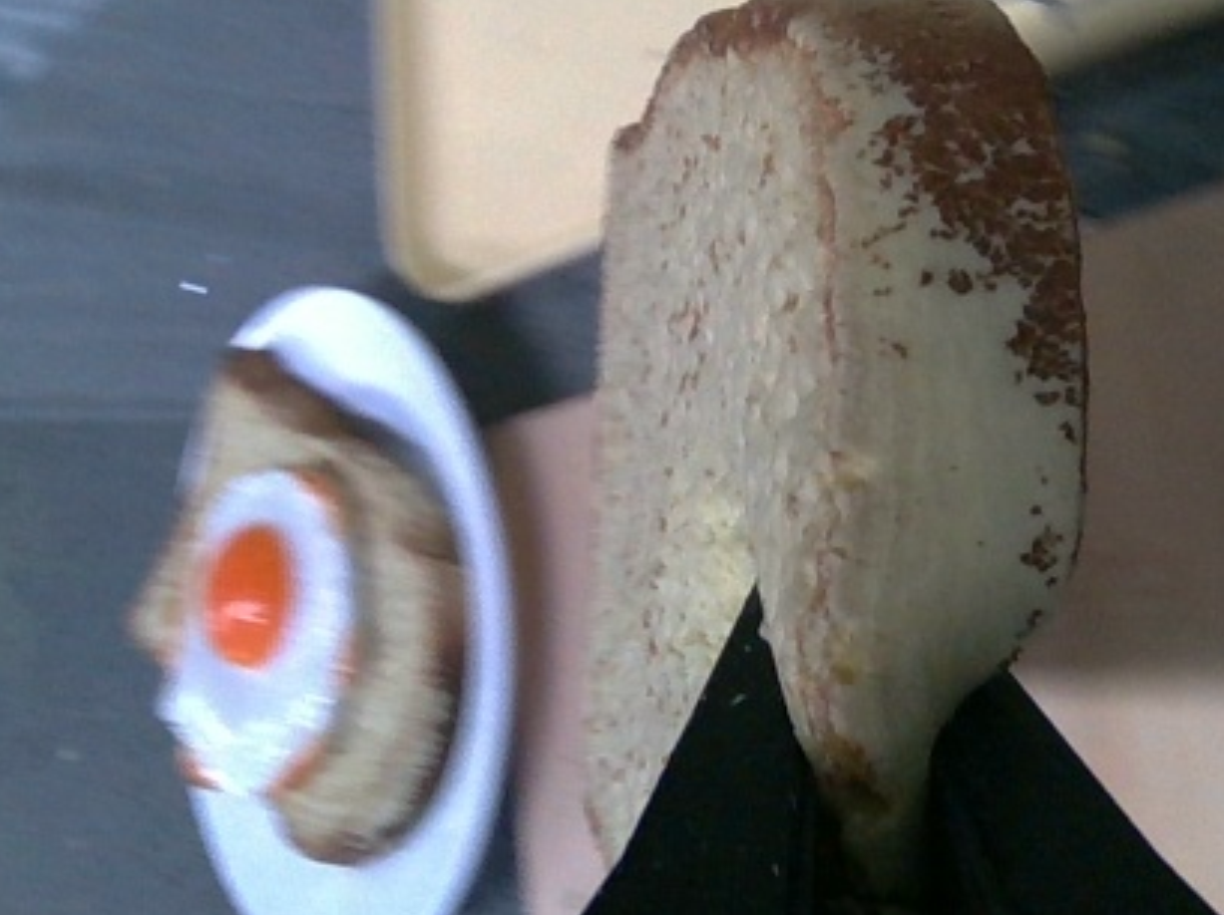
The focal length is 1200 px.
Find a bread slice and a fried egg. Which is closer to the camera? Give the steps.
Bread slice: pixel (845, 378), depth ≈ 7.1 cm
Fried egg: pixel (261, 674), depth ≈ 32.3 cm
Compare the depths: 7.1 < 32.3
Closer to the camera: bread slice
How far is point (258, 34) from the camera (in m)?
0.508
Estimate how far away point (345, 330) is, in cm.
36.2
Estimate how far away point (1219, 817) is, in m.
0.176
